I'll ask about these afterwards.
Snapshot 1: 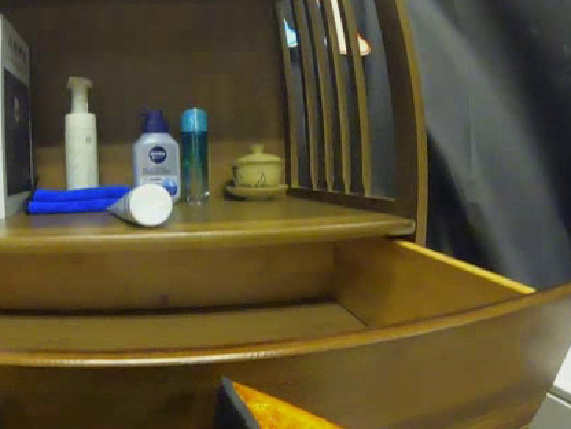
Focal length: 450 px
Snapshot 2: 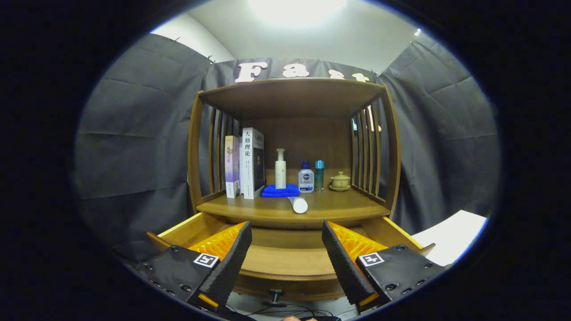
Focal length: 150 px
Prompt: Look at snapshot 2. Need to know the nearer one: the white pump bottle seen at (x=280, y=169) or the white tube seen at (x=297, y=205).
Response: the white tube

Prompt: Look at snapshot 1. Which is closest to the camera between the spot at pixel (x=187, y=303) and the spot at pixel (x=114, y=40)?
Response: the spot at pixel (x=187, y=303)

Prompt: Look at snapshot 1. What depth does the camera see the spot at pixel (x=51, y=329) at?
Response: 37.7 centimetres

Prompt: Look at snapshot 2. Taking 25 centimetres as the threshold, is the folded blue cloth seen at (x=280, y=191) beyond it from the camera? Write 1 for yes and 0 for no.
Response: 1

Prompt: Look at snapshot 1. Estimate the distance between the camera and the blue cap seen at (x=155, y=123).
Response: 55.1 centimetres

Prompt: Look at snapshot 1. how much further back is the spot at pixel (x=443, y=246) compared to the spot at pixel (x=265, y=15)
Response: 44.9 centimetres

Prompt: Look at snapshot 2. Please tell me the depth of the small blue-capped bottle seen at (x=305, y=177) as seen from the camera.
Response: 54.5 centimetres

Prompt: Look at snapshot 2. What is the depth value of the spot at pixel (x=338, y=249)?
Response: 8.8 centimetres

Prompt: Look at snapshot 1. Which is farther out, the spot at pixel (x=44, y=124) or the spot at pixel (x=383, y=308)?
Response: the spot at pixel (x=44, y=124)

